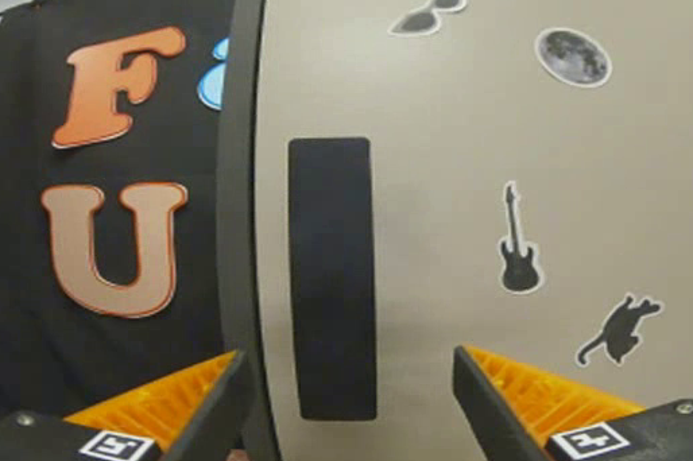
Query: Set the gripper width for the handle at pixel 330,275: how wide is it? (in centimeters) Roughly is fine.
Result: 3 centimeters
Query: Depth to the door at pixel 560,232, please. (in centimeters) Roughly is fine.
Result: 18 centimeters
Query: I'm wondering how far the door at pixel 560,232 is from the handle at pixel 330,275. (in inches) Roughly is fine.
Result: 4 inches
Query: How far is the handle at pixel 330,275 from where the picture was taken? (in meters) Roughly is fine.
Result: 0.17 meters
